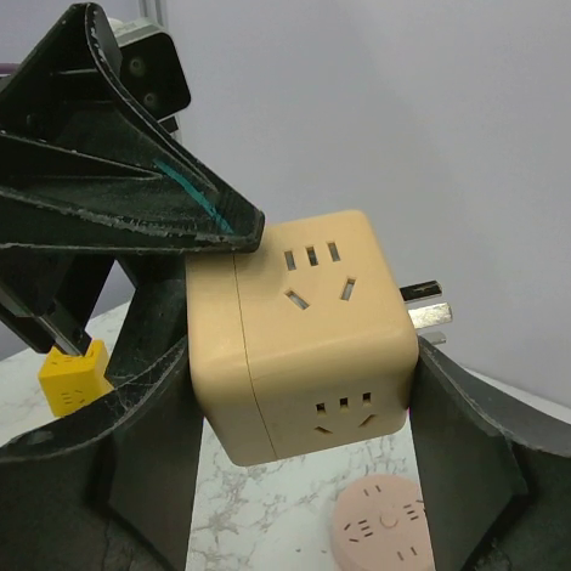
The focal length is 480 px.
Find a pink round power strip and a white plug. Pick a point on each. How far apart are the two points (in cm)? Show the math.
Pink round power strip: pixel (379, 519), depth ≈ 42.2 cm
White plug: pixel (303, 339), depth ≈ 11.7 cm
Offset across the image ≈ 20.8 cm
Depth offset = 42.2 - 11.7 = 30.5 cm
Distance = √(offset across the image² + depth offset²) = √(20.8² + 30.5²) = 36.9 cm
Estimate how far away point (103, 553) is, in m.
0.072
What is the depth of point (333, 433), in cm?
14.0
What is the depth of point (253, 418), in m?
0.125
